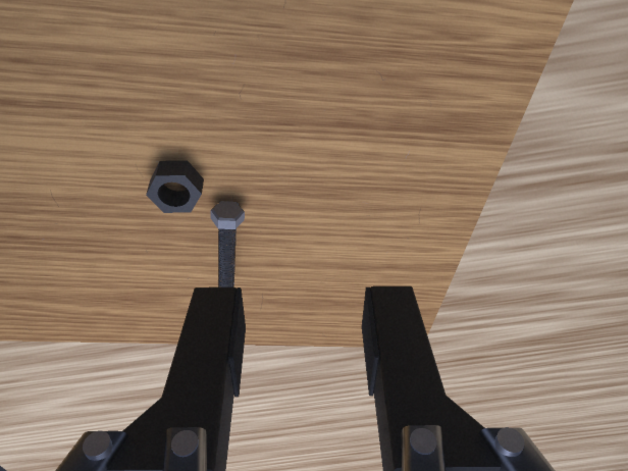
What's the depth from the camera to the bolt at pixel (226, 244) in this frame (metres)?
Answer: Looks like 0.232 m.
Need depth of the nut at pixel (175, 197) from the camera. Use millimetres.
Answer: Its depth is about 219 mm.
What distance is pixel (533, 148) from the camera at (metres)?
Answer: Roughly 0.222 m.
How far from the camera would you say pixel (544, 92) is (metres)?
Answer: Its depth is about 0.204 m.
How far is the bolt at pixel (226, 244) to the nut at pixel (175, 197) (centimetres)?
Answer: approx 3.1 cm
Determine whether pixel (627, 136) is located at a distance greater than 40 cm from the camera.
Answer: No.
